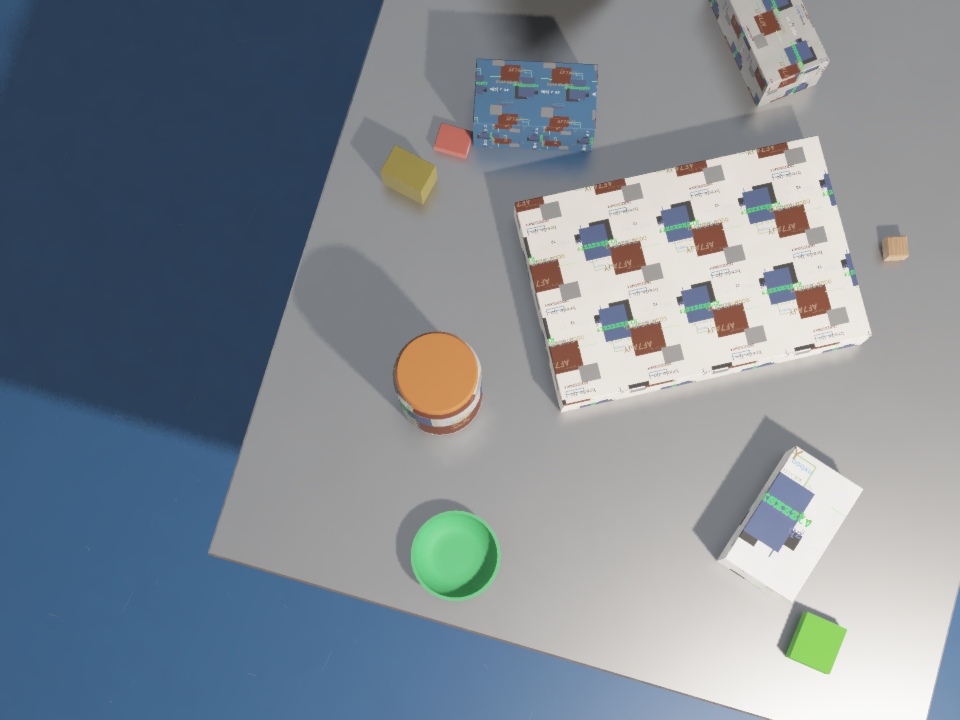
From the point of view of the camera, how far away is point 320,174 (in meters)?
2.39

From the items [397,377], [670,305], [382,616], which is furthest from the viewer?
[382,616]

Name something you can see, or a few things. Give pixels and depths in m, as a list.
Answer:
- jar (438,382): 1.547 m

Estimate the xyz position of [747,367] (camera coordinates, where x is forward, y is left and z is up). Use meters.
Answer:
(1.678, -0.269, -0.008)

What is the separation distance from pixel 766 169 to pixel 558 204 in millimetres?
212

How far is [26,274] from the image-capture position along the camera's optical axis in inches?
93.13

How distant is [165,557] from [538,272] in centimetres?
88.1

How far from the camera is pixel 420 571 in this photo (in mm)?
1653

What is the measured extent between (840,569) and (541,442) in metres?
0.32

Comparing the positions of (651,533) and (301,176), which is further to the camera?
(301,176)

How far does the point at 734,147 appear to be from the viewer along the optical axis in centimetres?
173.8

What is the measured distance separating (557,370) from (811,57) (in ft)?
1.33

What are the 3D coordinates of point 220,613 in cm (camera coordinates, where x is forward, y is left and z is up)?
(228.6, 35.5, -34.7)

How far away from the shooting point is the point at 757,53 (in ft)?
5.50

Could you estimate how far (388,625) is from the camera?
89.86 inches

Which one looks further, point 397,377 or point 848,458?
point 848,458

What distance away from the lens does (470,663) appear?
89.51 inches

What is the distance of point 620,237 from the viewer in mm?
1668
